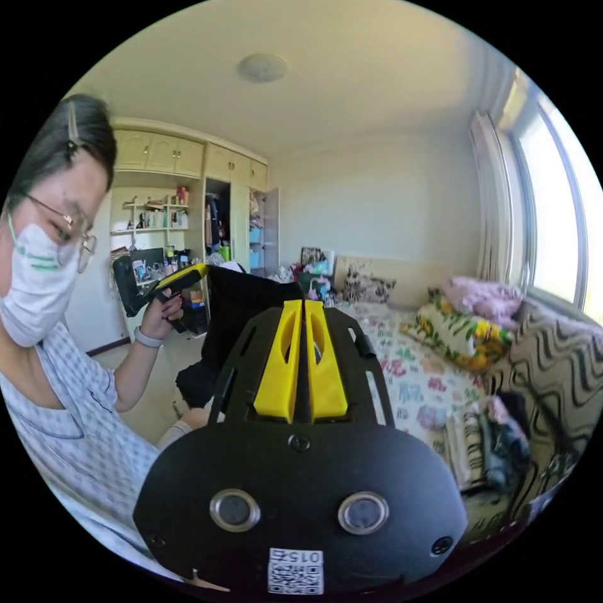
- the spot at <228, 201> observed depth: 2.555 m
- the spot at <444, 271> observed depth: 1.840 m
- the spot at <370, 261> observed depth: 2.392 m
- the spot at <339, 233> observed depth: 2.588 m
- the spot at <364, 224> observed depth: 2.354 m
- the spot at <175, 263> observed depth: 2.263 m
